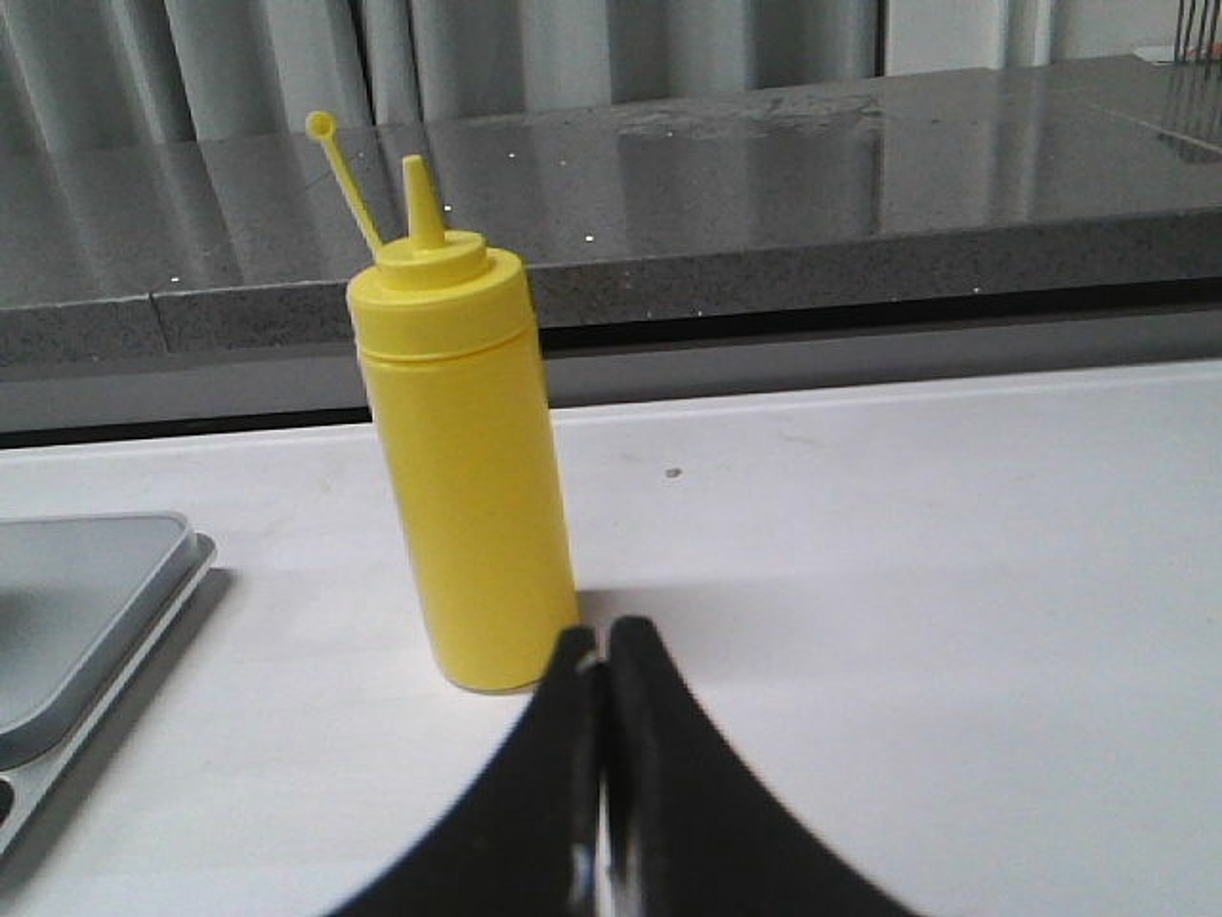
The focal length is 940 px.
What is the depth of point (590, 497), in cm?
50.2
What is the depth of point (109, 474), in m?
0.577
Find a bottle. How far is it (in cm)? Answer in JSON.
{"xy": [443, 316], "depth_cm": 30.0}
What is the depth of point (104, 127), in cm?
116.9
